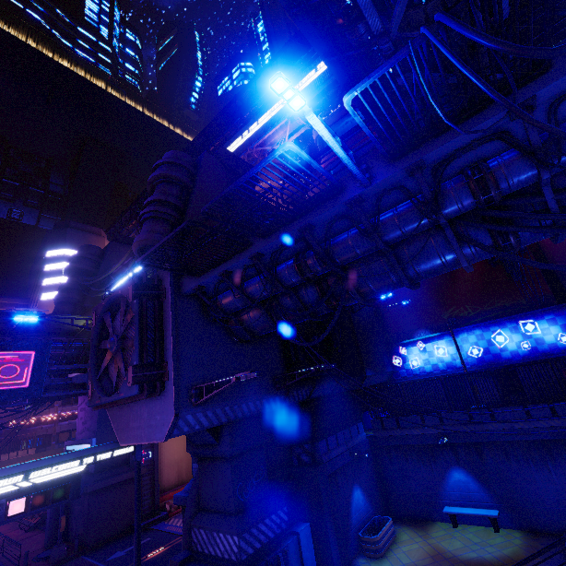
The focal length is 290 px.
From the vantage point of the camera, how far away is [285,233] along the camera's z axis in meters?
8.34

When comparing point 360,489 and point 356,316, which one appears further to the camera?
point 356,316

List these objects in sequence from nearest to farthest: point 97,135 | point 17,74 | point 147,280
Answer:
1. point 147,280
2. point 17,74
3. point 97,135

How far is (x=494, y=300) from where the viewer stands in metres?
21.5

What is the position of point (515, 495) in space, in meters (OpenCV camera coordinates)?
(11.10, 10.11, 14.08)

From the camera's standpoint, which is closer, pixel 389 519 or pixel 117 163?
pixel 389 519

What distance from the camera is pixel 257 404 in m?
12.7

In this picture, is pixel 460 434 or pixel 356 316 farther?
pixel 356 316

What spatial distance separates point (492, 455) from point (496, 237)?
44.8 ft

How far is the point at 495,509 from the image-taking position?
14.5m

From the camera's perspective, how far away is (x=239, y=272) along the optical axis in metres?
10.5

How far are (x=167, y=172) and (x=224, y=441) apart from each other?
16.5 meters

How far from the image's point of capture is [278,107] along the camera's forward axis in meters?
37.7

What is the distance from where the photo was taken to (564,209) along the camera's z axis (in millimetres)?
6214

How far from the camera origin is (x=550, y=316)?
18917 millimetres

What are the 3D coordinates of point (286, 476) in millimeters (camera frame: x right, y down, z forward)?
(174, 9508, 14717)

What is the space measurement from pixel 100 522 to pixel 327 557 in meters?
19.3

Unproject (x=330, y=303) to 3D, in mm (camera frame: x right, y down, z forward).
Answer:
(1609, 686, 9930)

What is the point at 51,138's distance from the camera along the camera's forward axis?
68.7 m

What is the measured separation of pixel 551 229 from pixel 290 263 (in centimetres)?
639

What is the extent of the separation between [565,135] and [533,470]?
17.4 metres

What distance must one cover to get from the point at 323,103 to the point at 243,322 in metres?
33.5

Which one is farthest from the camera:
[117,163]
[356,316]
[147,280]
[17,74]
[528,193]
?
[117,163]
